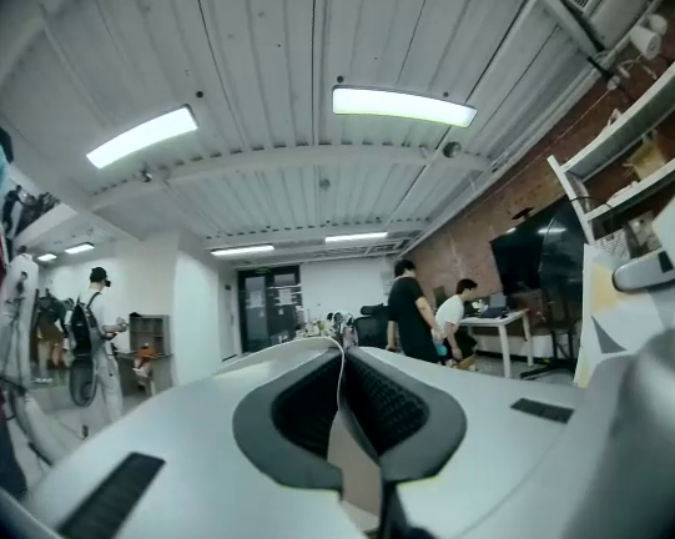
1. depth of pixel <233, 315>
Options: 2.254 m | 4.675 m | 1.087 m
4.675 m
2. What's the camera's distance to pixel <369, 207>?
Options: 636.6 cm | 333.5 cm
333.5 cm
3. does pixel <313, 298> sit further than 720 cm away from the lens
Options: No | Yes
No
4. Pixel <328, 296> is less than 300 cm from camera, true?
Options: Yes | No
No
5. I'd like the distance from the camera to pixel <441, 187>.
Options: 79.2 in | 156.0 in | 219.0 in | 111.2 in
111.2 in
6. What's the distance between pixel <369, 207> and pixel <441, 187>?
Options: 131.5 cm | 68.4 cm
131.5 cm
